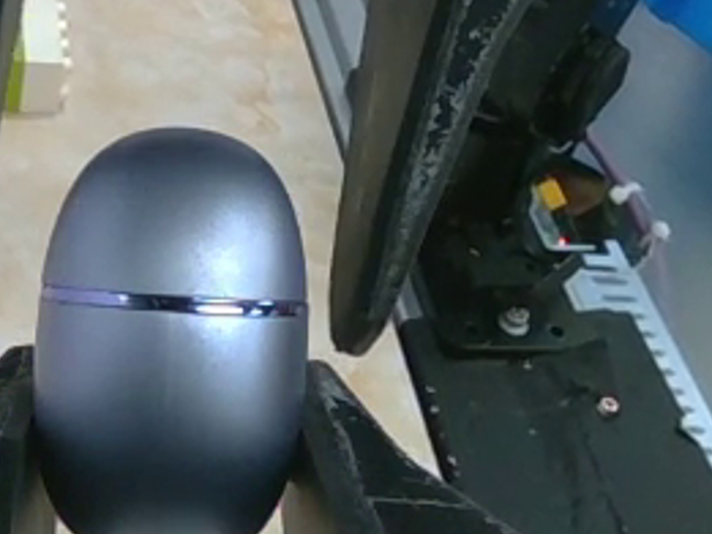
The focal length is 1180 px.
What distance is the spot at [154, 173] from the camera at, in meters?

roughly 0.114 m

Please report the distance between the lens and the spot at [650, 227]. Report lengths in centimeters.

roughly 62.0 cm

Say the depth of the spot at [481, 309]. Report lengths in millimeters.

roughly 543 mm

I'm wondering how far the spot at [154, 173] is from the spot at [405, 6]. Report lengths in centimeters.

roughly 5.9 cm

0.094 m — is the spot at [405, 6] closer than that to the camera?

nope

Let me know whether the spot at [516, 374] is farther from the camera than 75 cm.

nope

